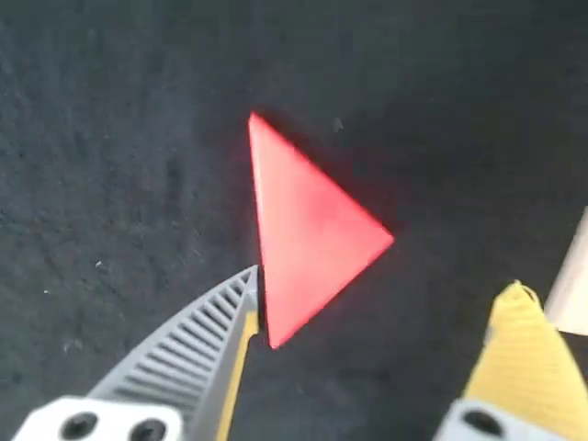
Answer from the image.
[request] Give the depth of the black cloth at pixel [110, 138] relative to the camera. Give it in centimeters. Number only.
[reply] 15.5
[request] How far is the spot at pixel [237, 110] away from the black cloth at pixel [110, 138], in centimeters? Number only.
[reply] 4.8
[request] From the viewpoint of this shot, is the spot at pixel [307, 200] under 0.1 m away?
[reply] no
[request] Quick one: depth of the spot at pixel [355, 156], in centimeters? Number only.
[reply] 15.4
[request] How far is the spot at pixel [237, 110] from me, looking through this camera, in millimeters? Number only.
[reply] 150
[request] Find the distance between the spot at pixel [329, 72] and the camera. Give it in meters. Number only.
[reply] 0.146
